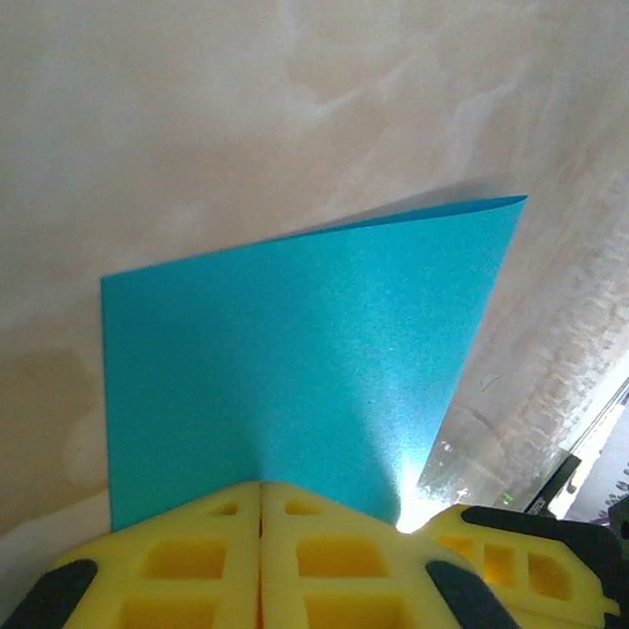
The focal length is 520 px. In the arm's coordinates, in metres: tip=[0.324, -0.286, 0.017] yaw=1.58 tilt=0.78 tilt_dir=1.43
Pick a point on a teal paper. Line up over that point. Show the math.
Teal paper: pixel (298, 359)
Where the gripper would land: (253, 501)
Gap right in the image ≈ 0.008 m
Gap up in the image ≈ 0.029 m
Image right, in the arm's axes = (cos(yaw), sin(yaw)) = (cos(1.58), sin(1.58)) = (-0.009, 1.000)
Image up, in the arm's axes = (-sin(yaw), cos(yaw)) = (-1.000, -0.009)
Move = gap right × image right + gap up × image up = 0.008 × (-0.009, 1.000) + 0.029 × (-1.000, -0.009) = (-0.029, 0.008) m
Goal = tip + move = (0.324, -0.286) + (-0.029, 0.008) = (0.295, -0.278) m
Length of the move = √((-0.029)² + 0.008²) = 0.030 m
Lined up already (within 0.02 m)? 0.030 ≥ 0.02, so no
